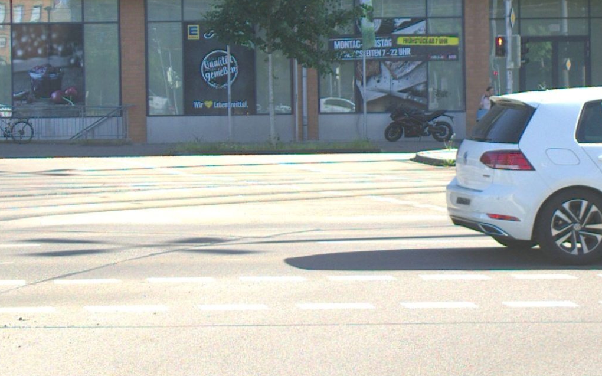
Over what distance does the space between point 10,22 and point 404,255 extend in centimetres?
4727

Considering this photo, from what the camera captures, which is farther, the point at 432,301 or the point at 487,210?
the point at 487,210

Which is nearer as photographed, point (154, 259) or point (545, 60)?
point (154, 259)

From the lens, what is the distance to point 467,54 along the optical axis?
62956mm

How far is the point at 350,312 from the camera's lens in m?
13.3

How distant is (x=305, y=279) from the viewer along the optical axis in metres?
15.2

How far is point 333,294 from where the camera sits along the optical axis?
562 inches

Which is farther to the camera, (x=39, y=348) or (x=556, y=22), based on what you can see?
(x=556, y=22)

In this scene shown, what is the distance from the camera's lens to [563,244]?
53.8 feet

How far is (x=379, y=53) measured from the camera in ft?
207

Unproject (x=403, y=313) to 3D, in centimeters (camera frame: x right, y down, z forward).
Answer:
(67, 81, 1321)

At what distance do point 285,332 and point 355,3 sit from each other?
140 ft

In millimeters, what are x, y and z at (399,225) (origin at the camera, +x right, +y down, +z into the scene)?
(1012, 380, 20768)

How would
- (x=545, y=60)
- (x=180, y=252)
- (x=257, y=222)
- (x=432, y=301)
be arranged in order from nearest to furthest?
(x=432, y=301)
(x=180, y=252)
(x=257, y=222)
(x=545, y=60)

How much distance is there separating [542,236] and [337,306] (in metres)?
3.10

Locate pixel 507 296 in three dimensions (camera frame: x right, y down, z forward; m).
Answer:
(1.46, 0.75, 14.34)

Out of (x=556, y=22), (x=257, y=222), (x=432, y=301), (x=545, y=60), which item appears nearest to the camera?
(x=432, y=301)

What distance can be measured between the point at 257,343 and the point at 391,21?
49.3 metres

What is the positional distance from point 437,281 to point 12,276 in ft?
10.5

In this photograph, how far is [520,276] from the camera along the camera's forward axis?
1556cm

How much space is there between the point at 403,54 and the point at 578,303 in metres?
49.3

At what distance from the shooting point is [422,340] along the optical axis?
12.0 metres

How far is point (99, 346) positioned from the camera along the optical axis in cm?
1166
